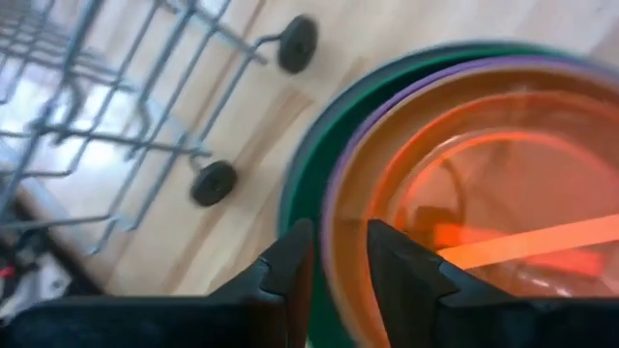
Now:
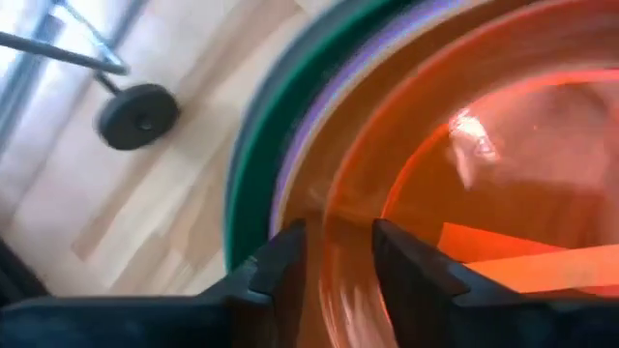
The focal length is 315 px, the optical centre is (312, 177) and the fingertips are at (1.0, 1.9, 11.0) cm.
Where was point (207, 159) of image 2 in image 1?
[258, 208]
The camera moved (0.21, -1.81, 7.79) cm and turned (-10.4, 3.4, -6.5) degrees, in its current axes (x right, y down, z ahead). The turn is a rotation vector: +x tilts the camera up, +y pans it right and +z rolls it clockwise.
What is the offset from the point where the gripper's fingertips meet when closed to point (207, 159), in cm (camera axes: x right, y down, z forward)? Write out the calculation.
In image 1: (258, 208)
Lens distortion: small
Without the rotation = (258, 208) rotated by (10.4, -3.4, 6.5) degrees = (239, 143)
Parallax in x = 239 − 207 = 32 px
Pixels from centre = 239 − 312 = -73 px
Depth = (focal length × move right − pixels from centre × move ahead) / parallax = (315 × 0.21 − (-73) × 7.79) / 32 = (66.15 − (-568.67)) / 32 = 634.82 / 32 = 19.8 cm
Right of the camera = (x − centre x) × depth / focal length = (207 − 312) × 19.8 / 315 = -6.6 cm
Down from the camera = (y − centre y) × depth / focal length = (159 − 177) × 19.8 / 315 = -1.1 cm
From the fingertips = (right, down, depth) − fingertips = (-6.6, -1.1, 19.8) − (1.0, 1.9, 11.0) = (-7.6, -3.0, 8.8) cm
If I closed now, would that point be between the fingertips? no
